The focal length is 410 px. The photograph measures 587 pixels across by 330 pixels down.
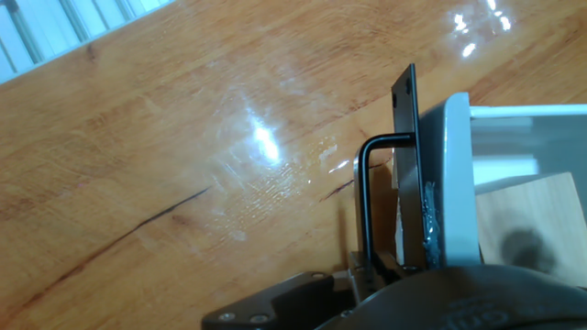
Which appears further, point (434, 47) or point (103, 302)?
point (434, 47)

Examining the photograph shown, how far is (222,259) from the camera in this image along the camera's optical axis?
0.365 m

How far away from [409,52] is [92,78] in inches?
11.42

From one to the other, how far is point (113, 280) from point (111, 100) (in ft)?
0.521

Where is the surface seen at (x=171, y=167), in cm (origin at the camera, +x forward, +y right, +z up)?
(37.0, -11.4, 0.0)

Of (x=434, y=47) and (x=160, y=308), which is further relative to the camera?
(x=434, y=47)

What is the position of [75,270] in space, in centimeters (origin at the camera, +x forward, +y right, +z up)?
(35.8, -19.2, -9.0)

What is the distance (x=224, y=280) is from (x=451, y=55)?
29.2 centimetres

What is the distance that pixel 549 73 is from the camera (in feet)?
1.288

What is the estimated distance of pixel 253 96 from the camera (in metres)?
0.379

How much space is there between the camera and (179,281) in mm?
362

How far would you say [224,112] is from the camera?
377 mm

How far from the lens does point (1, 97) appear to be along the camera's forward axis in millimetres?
367

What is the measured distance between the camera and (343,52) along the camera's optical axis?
1.266 ft

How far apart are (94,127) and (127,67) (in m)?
0.061

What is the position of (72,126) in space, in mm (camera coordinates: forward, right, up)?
(369, -200, 35)

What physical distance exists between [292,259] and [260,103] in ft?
0.474

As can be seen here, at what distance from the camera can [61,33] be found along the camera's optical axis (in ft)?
1.231

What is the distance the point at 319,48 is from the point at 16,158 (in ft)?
0.937

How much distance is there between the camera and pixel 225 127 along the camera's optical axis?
1.232 ft
